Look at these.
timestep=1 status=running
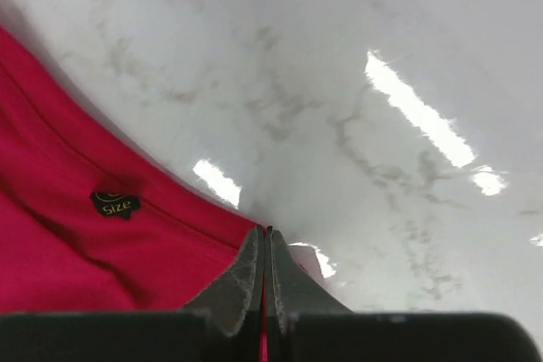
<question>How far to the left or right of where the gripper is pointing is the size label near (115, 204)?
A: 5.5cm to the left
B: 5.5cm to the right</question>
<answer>A</answer>
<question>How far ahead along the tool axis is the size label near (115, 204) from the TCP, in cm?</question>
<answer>1.0cm</answer>
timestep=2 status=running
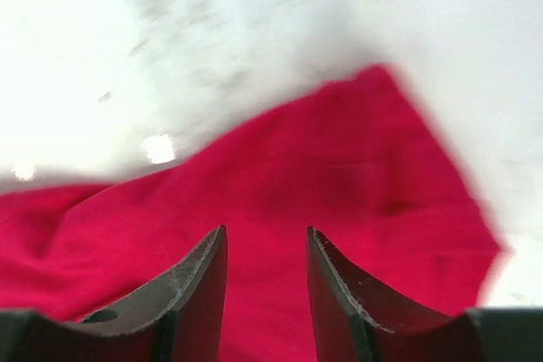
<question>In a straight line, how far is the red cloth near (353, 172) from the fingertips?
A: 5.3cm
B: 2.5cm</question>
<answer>A</answer>
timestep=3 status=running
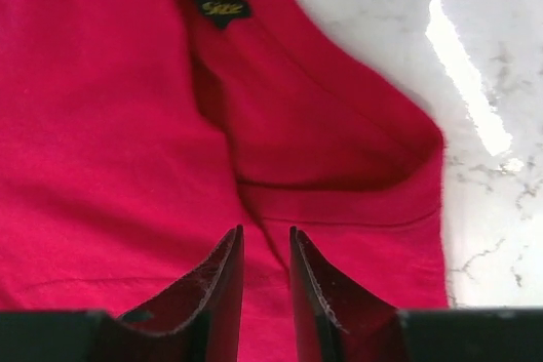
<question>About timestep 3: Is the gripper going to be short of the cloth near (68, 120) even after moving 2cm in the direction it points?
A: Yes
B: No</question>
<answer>A</answer>
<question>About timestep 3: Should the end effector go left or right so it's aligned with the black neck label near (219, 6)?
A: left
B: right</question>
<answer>A</answer>
